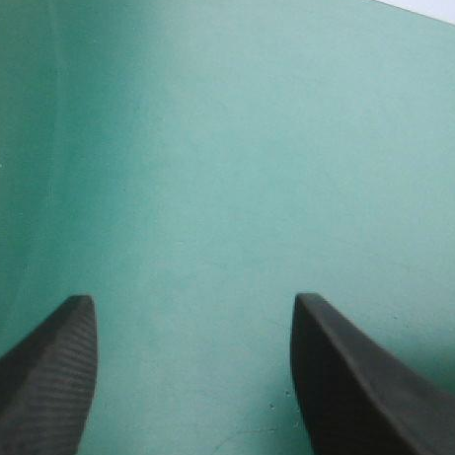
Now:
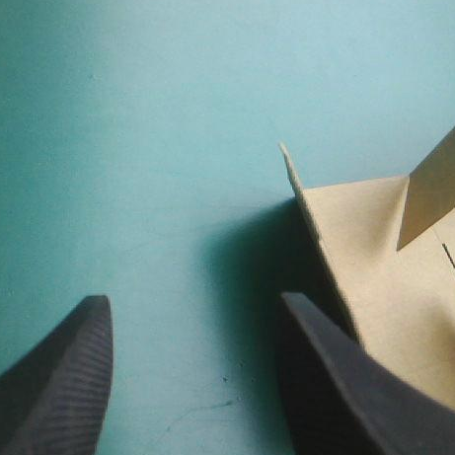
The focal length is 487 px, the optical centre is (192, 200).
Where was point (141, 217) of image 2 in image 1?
[199, 247]
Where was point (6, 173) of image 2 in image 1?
[83, 199]
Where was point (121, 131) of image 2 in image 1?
[185, 168]
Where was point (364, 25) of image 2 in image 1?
[416, 82]
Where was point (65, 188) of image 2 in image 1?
[133, 216]
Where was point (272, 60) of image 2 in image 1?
[327, 111]
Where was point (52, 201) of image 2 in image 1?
[121, 227]
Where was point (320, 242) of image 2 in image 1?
moved
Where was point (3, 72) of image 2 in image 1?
[85, 112]
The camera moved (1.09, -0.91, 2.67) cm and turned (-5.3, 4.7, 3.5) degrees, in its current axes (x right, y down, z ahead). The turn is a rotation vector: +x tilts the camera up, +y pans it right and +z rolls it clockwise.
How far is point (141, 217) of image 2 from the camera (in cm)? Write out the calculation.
Match in image 1: (199, 247)
Lens distortion: small
Without the rotation = (199, 247) rotated by (5.3, -4.7, -3.5) degrees = (161, 203)
Disparity in x = 161 − 141 = 20 px
Pixels from centre = 161 − 192 = -31 px
Depth = (focal length × move right − pixels from centre × move ahead) ÷ disparity = (487 × 1.09 − (-31) × 2.67) ÷ 20 = (530.83 − (-82.77)) ÷ 20 = 613.6 ÷ 20 = 30.7 cm
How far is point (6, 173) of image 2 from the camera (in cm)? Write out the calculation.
Match in image 1: (83, 199)
Lens distortion: small
Without the rotation = (83, 199) rotated by (5.3, -4.7, -3.5) degrees = (38, 161)
Disparity in x = 38 − 6 = 32 px
Pixels from centre = 38 − 192 = -154 px
Depth = (focal length × move right − pixels from centre × move ahead) ÷ disparity = (487 × 1.09 − (-154) × 2.67) ÷ 32 = (530.83 − (-411.18)) ÷ 32 = 942.01 ÷ 32 = 29.4 cm
